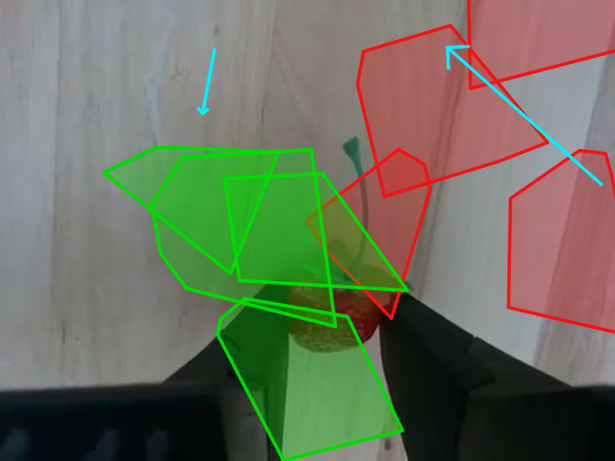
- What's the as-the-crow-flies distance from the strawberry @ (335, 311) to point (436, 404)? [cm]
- Around 3.1 centimeters
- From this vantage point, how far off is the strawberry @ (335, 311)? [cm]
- Around 9.4 centimeters
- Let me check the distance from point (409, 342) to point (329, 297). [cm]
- Around 2.2 centimeters
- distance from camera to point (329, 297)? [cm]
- Around 9.5 centimeters
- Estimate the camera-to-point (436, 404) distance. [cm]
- Around 6.9 centimeters
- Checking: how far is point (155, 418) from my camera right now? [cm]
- Around 3.5 centimeters
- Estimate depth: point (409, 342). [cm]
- Around 8.0 centimeters
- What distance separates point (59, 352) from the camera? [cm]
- Around 9.7 centimeters
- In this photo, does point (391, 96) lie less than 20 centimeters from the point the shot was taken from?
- Yes
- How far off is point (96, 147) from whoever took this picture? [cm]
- Around 8.9 centimeters
